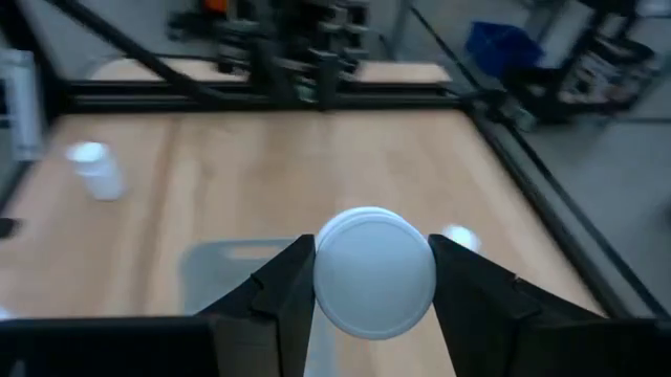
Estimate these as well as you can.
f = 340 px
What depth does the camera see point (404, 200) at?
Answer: ~50.2 cm
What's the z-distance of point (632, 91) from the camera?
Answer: ~210.3 cm
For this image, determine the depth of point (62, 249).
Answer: ~39.1 cm
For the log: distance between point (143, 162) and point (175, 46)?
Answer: ~208.3 cm
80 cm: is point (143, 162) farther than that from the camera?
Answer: no
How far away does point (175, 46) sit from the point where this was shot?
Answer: ~220.6 cm
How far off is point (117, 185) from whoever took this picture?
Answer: ~44.3 cm
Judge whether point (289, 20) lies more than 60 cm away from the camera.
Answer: no
